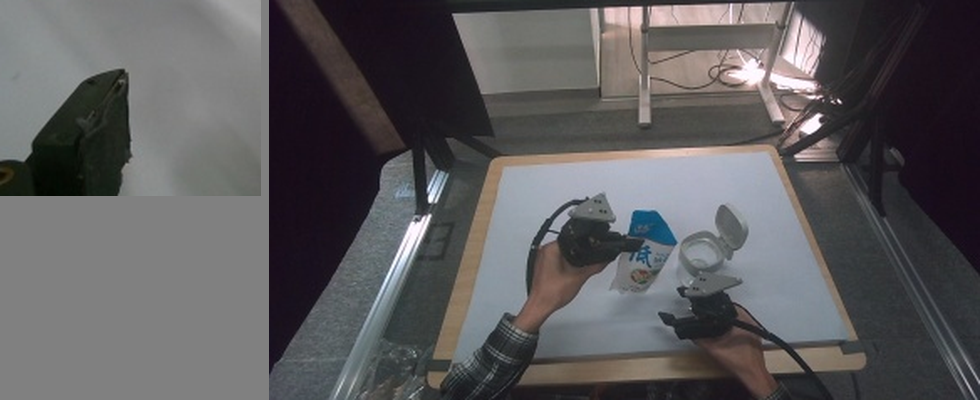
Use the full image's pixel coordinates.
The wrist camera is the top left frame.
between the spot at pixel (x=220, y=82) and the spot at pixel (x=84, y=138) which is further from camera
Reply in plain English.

Of the spot at pixel (x=220, y=82) and the spot at pixel (x=84, y=138), the more remote from the camera is the spot at pixel (x=220, y=82).

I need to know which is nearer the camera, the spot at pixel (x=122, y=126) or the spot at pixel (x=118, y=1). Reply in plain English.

Measured from the camera, the closer of the spot at pixel (x=122, y=126) and the spot at pixel (x=118, y=1) is the spot at pixel (x=122, y=126).

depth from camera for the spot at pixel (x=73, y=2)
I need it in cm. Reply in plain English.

The distance between the camera and the spot at pixel (x=73, y=2) comes out to 17.0 cm.

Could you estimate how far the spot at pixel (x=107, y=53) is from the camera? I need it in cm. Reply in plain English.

Looking through the camera, the spot at pixel (x=107, y=53) is about 15.3 cm away.

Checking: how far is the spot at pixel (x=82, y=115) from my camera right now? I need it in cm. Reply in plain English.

The photo places the spot at pixel (x=82, y=115) at a depth of 7.7 cm.

